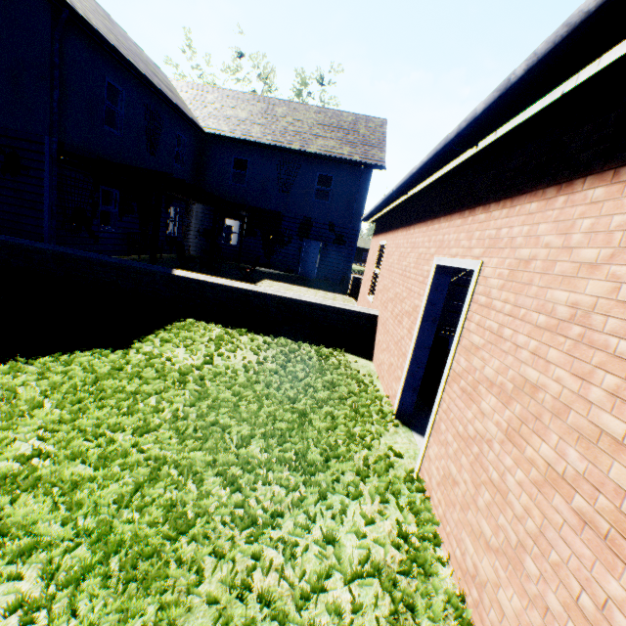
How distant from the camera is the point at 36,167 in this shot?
9.12 meters

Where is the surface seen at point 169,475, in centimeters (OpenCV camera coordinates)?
(-113, 128, 247)

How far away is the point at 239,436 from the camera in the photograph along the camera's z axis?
3.12m

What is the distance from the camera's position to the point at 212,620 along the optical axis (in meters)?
1.63

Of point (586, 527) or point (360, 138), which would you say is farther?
point (360, 138)

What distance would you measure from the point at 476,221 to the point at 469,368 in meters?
1.42

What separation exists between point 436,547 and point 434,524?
15cm

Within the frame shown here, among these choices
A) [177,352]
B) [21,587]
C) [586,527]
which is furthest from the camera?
[177,352]

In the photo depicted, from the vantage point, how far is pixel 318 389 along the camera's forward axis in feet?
14.9

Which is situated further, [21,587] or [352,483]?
[352,483]

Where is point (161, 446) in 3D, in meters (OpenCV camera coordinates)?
(-1.35, 1.19, 2.80)

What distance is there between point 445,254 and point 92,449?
400 centimetres

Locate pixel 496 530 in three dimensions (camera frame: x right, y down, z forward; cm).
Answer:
(111, 132, 190)

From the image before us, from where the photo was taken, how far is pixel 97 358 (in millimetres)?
4219

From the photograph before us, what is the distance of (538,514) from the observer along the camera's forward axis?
1618mm

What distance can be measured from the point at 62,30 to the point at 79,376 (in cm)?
1082

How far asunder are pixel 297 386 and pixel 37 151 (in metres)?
10.7

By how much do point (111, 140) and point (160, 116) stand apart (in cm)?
363

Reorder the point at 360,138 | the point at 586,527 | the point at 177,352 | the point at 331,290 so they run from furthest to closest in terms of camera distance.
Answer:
the point at 360,138
the point at 331,290
the point at 177,352
the point at 586,527

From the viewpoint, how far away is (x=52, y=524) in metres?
2.00

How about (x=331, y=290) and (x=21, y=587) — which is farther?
(x=331, y=290)

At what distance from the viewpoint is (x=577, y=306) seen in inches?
64.3

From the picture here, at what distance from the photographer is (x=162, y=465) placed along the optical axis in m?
2.60
